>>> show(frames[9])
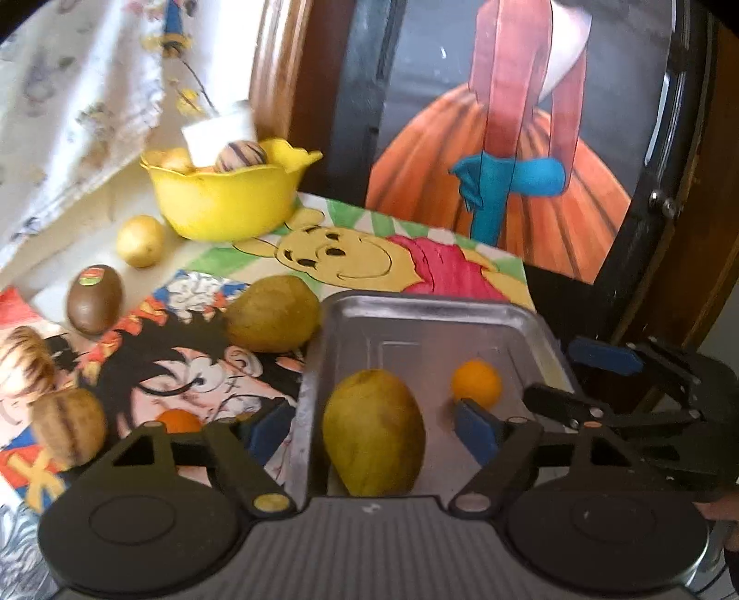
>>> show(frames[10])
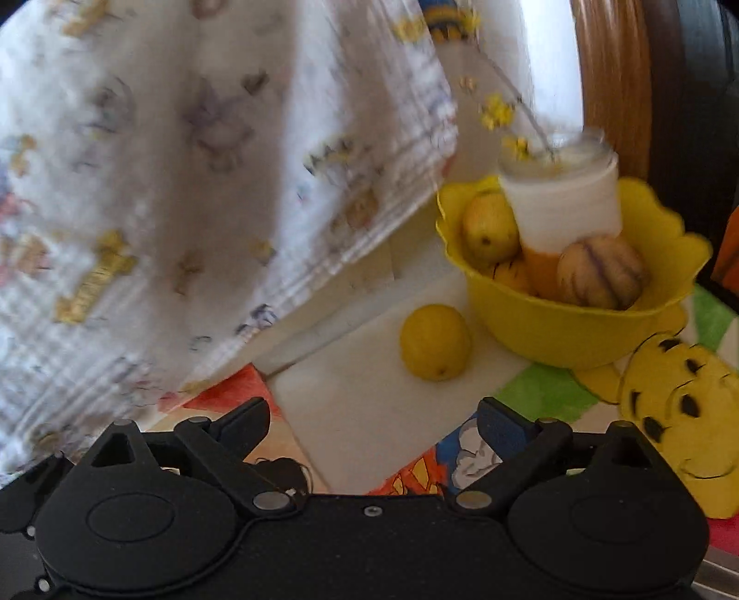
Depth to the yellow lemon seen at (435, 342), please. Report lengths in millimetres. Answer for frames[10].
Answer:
241 millimeters
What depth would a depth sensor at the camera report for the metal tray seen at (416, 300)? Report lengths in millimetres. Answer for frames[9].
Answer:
299 millimeters
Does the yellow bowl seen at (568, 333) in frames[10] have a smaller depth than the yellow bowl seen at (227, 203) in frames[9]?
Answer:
Yes
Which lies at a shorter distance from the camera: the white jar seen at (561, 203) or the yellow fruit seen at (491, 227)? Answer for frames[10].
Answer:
The white jar
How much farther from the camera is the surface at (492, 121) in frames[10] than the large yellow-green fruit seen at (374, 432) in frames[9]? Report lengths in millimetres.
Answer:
65 millimeters
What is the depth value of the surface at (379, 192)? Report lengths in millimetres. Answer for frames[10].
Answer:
241 millimeters
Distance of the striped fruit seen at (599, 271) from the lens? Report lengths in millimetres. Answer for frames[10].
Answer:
146 millimeters
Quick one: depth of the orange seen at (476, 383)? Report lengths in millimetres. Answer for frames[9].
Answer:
210 millimeters
